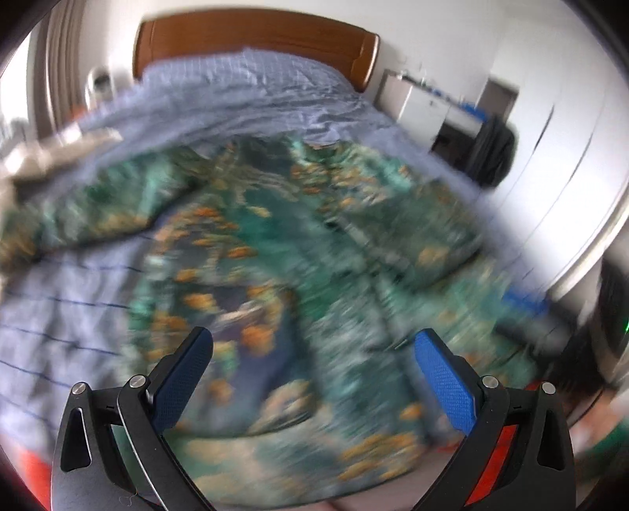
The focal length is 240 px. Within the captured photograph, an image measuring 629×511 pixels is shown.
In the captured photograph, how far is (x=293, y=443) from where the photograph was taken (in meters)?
0.15

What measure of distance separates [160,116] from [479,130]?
7.084 ft

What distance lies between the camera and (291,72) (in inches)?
44.55

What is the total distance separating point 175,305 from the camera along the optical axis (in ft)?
0.66

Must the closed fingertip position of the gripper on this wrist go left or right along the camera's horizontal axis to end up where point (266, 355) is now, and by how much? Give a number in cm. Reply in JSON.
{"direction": "left", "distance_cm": 4.1}

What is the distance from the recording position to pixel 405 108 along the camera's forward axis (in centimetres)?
145.3

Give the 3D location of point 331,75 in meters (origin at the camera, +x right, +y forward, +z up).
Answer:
(0.116, 1.239, 1.213)

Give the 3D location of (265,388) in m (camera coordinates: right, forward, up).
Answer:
(-0.040, 0.180, -0.105)

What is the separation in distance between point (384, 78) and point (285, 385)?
90.77 inches

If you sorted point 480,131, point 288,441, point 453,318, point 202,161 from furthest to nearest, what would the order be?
point 480,131 → point 202,161 → point 453,318 → point 288,441

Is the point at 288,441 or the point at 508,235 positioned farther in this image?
the point at 508,235

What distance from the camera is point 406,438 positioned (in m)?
0.16

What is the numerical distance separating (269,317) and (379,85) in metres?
2.25

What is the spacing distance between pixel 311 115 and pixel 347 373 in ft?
2.84

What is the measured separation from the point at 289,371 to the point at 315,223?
0.669 ft

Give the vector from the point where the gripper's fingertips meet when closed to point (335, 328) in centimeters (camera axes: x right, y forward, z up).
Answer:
(2.2, 10.4, -3.1)

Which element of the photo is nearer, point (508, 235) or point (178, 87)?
point (508, 235)

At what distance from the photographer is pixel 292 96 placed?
964 millimetres

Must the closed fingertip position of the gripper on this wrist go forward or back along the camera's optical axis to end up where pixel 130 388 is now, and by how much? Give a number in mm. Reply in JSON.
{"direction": "back", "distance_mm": 74}

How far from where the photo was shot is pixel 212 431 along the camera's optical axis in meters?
0.14

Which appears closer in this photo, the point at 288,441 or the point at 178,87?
the point at 288,441

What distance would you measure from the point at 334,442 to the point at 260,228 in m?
0.25

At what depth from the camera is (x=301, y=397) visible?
0.18 meters

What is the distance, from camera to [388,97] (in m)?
1.60

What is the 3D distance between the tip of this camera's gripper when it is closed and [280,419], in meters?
0.10

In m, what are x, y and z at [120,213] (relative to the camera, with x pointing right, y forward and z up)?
(-0.271, 0.257, 0.068)

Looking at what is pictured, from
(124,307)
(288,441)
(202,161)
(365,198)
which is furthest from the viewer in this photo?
(365,198)
